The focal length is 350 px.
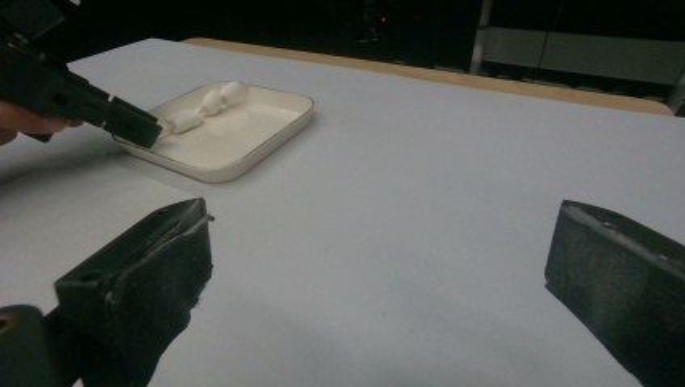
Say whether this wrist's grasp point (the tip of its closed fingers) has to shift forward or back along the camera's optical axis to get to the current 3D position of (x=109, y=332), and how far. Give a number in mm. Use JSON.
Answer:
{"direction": "back", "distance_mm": 56}

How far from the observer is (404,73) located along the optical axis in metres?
0.510

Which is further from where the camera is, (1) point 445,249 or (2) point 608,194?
(2) point 608,194

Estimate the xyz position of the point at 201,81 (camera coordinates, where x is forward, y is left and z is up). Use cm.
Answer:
(46.6, 18.8, 14.9)

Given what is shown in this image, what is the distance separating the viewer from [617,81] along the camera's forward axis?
141.2 centimetres

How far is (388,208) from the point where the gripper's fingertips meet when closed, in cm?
13.8

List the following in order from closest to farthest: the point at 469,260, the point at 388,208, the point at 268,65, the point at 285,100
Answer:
1. the point at 469,260
2. the point at 388,208
3. the point at 285,100
4. the point at 268,65

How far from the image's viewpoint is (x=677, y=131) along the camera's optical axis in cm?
31.4

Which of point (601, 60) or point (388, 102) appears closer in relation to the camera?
point (388, 102)

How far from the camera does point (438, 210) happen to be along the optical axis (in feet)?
0.800

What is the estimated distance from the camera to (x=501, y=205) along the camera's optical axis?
0.804ft

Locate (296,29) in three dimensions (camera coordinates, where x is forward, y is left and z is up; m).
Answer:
(1.664, 0.216, 0.778)

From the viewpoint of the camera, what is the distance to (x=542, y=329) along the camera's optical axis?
0.562 feet

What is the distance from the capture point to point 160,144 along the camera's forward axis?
1.091 feet

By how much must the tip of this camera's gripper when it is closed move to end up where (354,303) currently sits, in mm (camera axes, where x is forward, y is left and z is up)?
(75, 2, -53)

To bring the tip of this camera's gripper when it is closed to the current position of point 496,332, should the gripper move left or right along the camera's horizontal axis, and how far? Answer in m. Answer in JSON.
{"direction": "right", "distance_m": 0.067}

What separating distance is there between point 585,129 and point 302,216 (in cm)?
27.7

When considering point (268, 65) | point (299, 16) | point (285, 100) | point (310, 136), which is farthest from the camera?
point (299, 16)

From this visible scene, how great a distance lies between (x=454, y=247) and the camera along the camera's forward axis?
216mm

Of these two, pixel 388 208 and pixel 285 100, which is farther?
pixel 285 100

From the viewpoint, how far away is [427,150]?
0.306 m

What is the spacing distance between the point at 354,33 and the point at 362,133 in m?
1.646

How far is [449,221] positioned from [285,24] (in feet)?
5.391

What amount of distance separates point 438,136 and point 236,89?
22.8cm

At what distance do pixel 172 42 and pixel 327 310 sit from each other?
63.2 centimetres

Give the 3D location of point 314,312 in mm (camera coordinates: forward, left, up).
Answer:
(184, 15, -63)

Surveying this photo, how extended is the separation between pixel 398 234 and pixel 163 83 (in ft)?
1.328
